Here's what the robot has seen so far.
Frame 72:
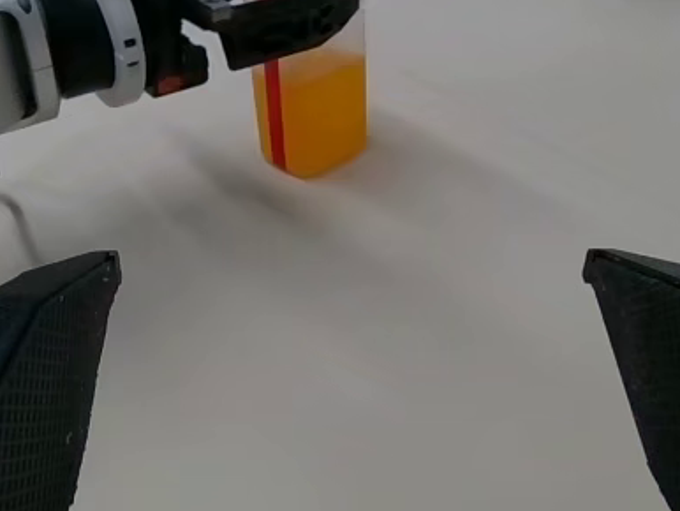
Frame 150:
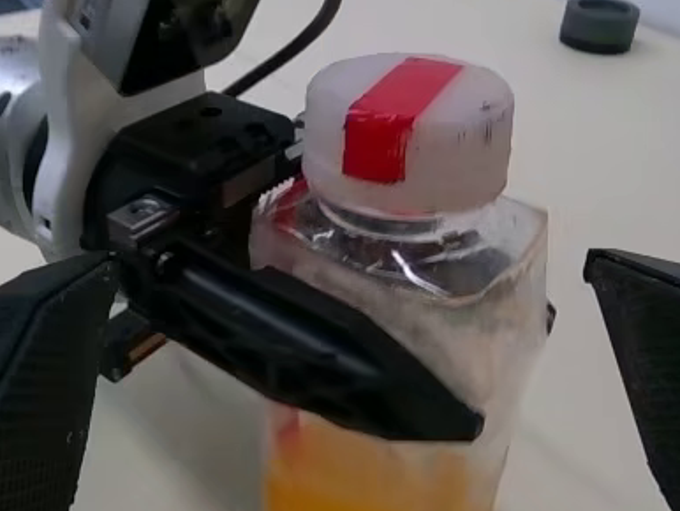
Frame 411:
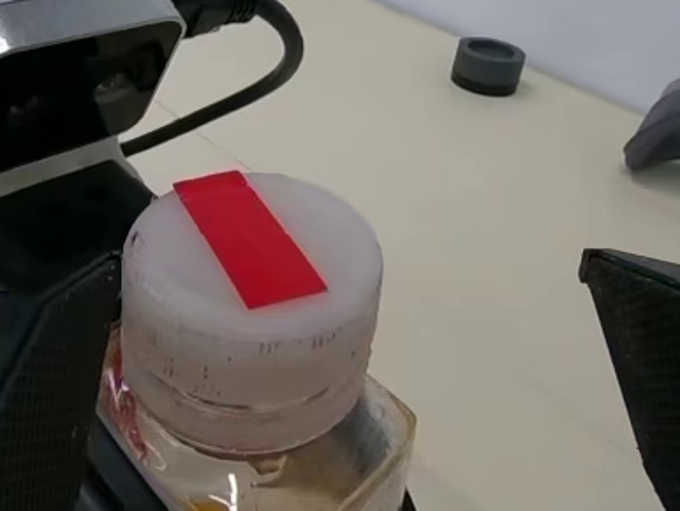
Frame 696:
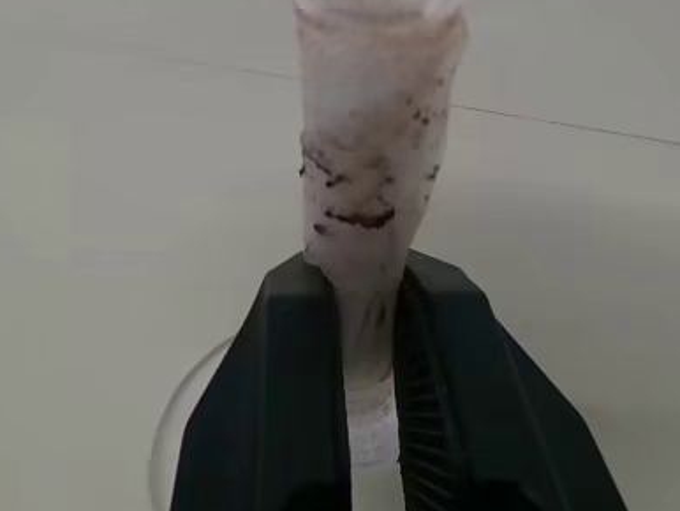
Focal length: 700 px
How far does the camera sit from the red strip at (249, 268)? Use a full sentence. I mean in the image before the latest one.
The red strip at (249, 268) has a depth from the camera of 4.0 in.
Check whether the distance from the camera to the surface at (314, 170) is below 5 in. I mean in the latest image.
Yes.
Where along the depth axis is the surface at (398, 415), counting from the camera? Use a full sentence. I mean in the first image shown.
From the lens, the surface at (398, 415) is about 10.0 in away.
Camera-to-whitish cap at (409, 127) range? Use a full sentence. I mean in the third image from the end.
The camera is separated from the whitish cap at (409, 127) by 4.4 in.
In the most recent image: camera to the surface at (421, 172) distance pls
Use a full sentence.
The camera sees the surface at (421, 172) at a depth of 2.9 in.
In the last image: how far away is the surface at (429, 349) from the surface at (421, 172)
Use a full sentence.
Going straight from the surface at (421, 172) to the surface at (429, 349) covers 0.7 in.
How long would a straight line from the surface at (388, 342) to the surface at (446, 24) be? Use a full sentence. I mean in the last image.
A string stretched from the surface at (388, 342) to the surface at (446, 24) would measure 1.6 in.
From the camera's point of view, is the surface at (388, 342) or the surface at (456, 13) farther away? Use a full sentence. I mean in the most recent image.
Depth comparison of the surface at (456, 13) and the surface at (388, 342): the farther is the surface at (388, 342).
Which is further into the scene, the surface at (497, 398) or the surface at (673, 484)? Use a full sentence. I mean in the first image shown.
Looking at the surface at (497, 398) and the surface at (673, 484), the one further back is the surface at (497, 398).
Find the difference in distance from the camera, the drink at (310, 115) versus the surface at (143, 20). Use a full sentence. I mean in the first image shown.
Behind the surface at (143, 20), at a greater camera distance, sits the drink at (310, 115), by 2.8 in.
